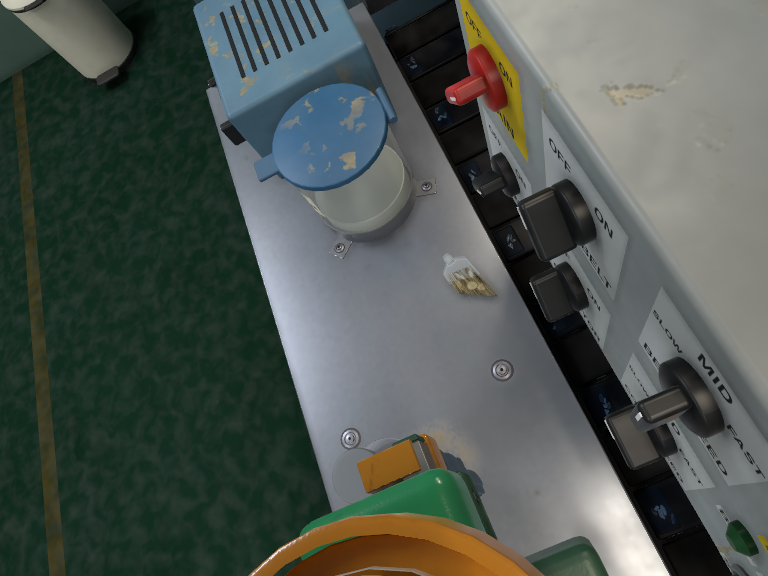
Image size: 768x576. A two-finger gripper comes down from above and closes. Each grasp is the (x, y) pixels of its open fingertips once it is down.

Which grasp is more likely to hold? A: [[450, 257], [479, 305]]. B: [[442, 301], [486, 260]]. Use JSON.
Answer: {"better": "B", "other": "slips"}

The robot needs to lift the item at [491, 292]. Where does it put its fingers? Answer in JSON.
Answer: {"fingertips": [[455, 304], [487, 266]]}

